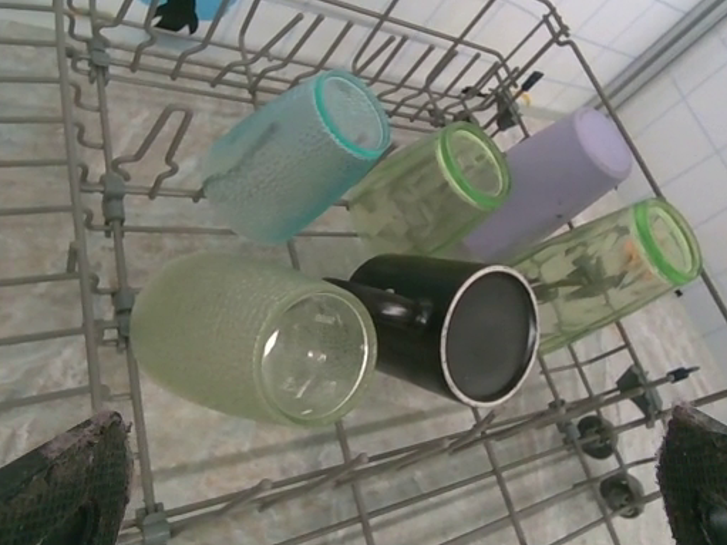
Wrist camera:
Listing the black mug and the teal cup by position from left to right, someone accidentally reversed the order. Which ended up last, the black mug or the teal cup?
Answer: the teal cup
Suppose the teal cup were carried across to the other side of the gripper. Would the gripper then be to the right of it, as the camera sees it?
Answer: no
